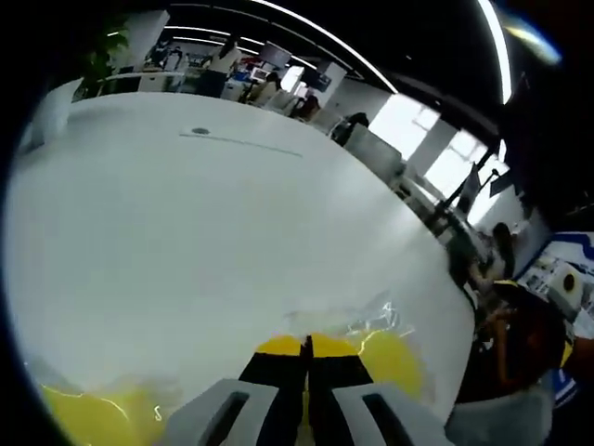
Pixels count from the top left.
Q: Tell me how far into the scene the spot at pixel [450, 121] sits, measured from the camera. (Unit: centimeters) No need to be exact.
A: Approx. 287 cm
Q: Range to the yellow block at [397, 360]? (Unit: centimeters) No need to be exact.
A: Approx. 11 cm
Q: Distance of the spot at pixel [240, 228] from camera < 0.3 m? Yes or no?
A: Yes
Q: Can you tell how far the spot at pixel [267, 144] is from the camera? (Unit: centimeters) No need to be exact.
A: Approx. 40 cm
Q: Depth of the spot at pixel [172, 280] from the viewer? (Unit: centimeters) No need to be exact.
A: Approx. 12 cm
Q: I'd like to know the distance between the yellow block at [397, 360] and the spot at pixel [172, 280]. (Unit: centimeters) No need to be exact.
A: Approx. 17 cm
